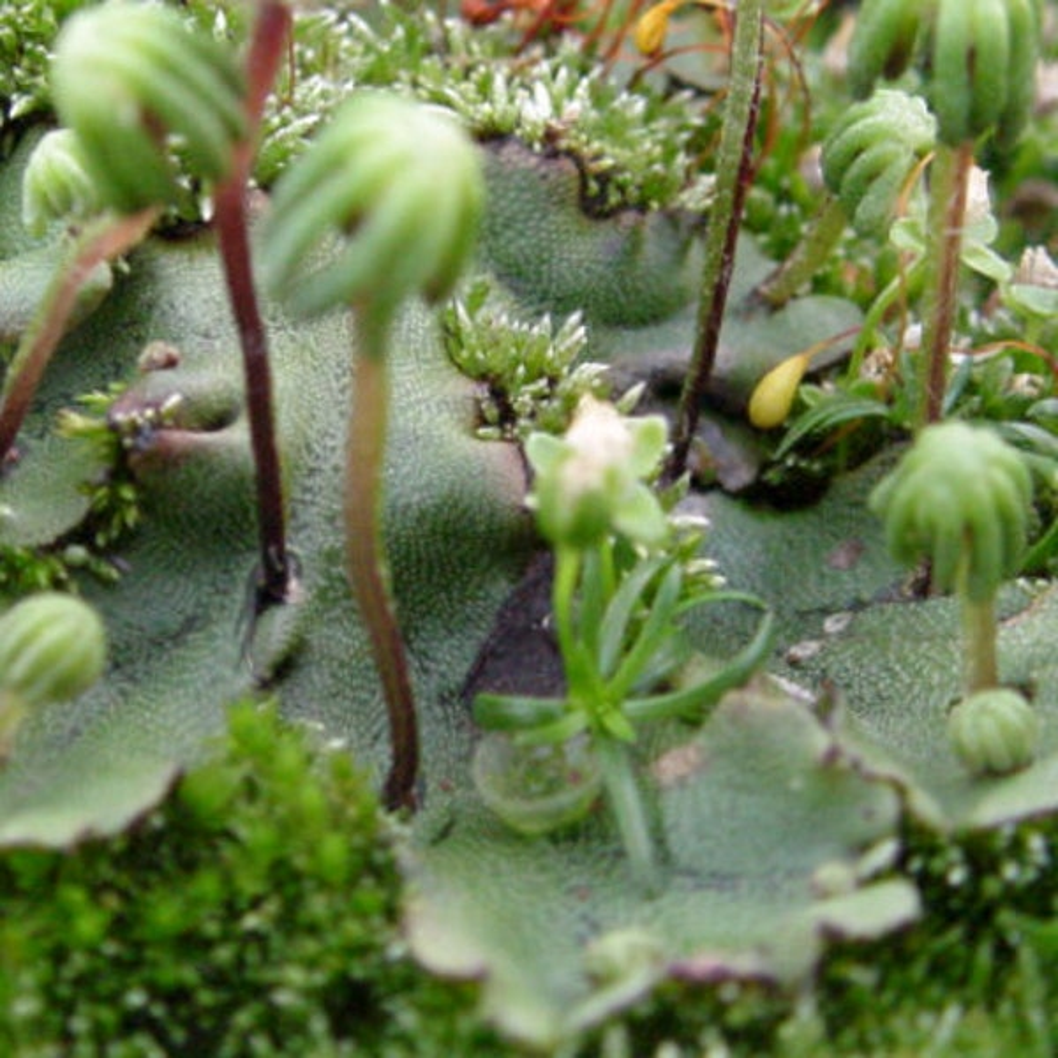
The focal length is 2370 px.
Can you tell how far the cluster of green leaves at 519,365 is from the camera? In cm, please. Roughly is fine. Number only.
Answer: 12
What is the true length of the small green sprout at 376,272, not its size in pixels? In cm, please. Roughly is fine. Number only.
Answer: 3
What would the curved stalk at 374,551 measure tip to tip? In cm, please. Roughly is fine. Number only.
Answer: 2
